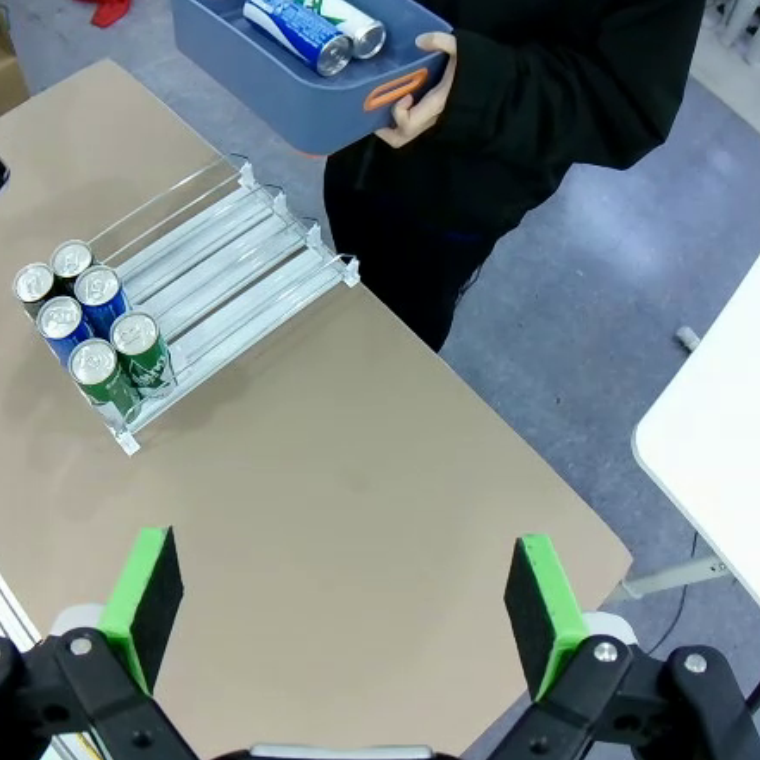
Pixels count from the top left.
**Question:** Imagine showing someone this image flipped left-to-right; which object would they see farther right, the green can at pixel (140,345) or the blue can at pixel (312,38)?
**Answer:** the green can

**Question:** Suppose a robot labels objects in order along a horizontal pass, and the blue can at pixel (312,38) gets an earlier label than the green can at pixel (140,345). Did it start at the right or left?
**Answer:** right

